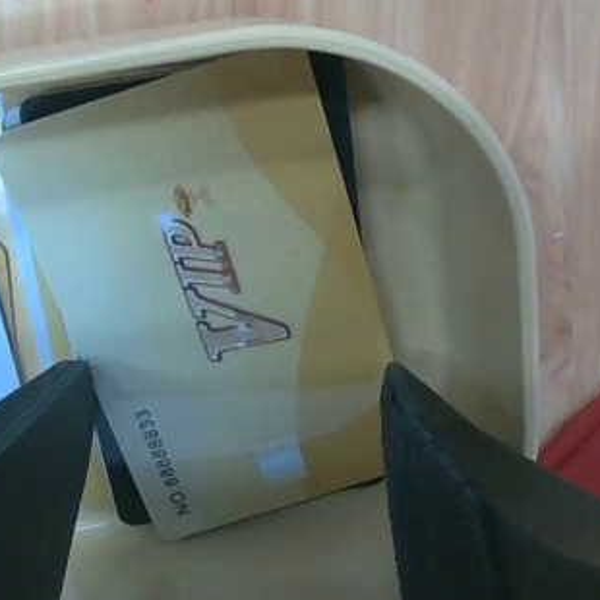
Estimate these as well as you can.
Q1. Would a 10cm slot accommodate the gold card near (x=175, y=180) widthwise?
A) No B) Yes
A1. B) Yes

